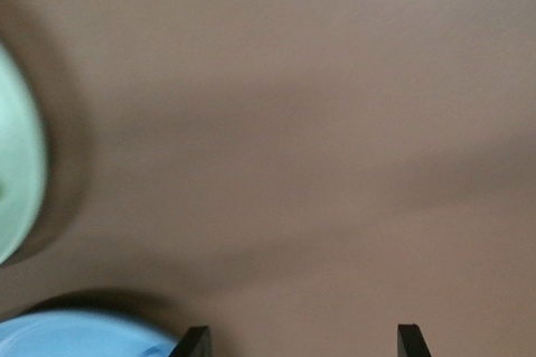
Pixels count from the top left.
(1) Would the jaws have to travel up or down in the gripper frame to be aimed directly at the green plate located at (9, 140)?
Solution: The gripper should go up.
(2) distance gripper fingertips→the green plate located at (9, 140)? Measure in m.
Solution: It's 0.216 meters.
